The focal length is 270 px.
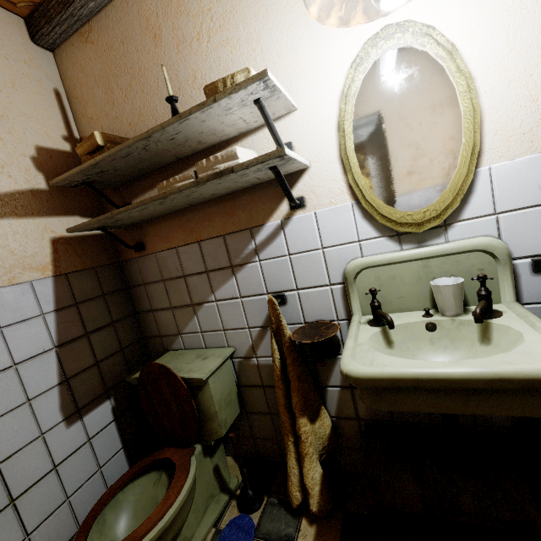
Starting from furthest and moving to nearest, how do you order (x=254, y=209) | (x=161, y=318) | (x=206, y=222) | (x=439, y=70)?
(x=161, y=318)
(x=206, y=222)
(x=254, y=209)
(x=439, y=70)

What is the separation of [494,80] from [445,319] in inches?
34.4

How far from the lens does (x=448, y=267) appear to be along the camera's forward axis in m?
1.10

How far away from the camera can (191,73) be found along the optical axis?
1.37m

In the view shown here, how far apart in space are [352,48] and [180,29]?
0.86 metres

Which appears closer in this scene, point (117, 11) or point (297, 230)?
point (297, 230)

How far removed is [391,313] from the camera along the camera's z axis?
123 centimetres

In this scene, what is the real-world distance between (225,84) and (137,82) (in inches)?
31.5

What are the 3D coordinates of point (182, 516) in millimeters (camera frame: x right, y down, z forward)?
(-394, 1100, 1208)

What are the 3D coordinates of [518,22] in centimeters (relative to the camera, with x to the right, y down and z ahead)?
(83, -83, 90)

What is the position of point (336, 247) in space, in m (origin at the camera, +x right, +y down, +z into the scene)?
(0.31, -0.11, 1.29)

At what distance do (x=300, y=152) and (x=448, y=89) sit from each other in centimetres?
58

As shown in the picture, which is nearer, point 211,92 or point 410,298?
point 211,92

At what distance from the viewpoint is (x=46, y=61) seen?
1631 mm

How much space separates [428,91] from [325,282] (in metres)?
0.86

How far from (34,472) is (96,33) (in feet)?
7.54

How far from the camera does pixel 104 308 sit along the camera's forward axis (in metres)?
1.70

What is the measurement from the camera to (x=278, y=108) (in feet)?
3.80

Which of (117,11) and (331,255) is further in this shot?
(117,11)

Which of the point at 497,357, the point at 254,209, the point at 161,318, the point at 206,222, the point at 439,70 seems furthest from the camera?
the point at 161,318

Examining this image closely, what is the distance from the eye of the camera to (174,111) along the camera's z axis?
1.25 m

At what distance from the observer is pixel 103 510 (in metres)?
1.28

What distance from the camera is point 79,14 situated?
1.47m
